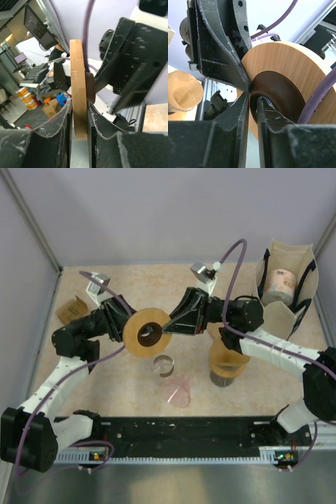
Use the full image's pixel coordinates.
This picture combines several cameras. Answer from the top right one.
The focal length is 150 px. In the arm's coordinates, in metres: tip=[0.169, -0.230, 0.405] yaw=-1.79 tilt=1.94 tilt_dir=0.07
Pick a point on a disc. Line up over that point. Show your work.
Disc: pixel (295, 65)
Where the gripper would land: (252, 96)
Offset right in the image ≈ 0.001 m
Offset up in the image ≈ -0.024 m (measured parallel to the ground, though from here the point appears above the landing spot)
Image right, in the arm's axes = (cos(yaw), sin(yaw)) = (cos(-1.79), sin(-1.79)) = (-0.217, -0.976)
Image up, in the arm's axes = (-sin(yaw), cos(yaw)) = (0.976, -0.217)
Move = offset right · image right + offset up · image up = 0.001 · (-0.217, -0.976) + (-0.024) · (0.976, -0.217) = (-0.024, 0.004) m
Target = tip + move = (0.169, -0.230) + (-0.024, 0.004) = (0.145, -0.226) m
Length of the move = √((-0.024)² + 0.004²) = 0.024 m
Lined up to begin with (within 0.02 m)? 0.024 ≥ 0.02, so no
